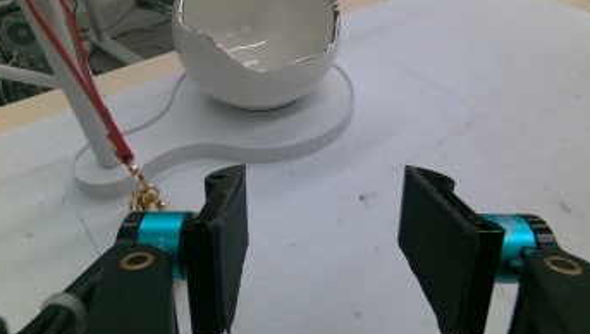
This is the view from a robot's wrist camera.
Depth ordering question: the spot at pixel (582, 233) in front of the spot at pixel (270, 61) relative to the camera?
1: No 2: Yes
2: Yes
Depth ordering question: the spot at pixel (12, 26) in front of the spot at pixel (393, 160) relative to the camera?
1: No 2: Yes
1: No
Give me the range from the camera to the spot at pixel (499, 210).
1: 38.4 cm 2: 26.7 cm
2: 26.7 cm
